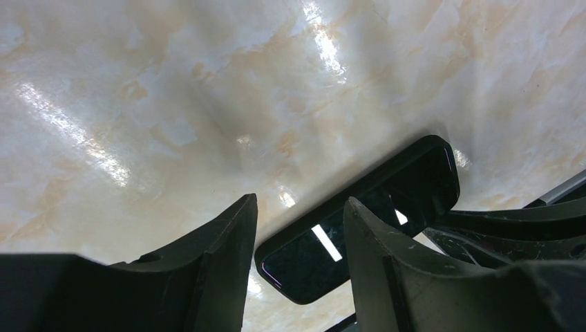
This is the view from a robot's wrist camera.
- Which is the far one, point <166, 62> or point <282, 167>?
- point <282, 167>
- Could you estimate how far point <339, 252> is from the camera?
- 213 mm
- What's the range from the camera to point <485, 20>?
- 167 mm
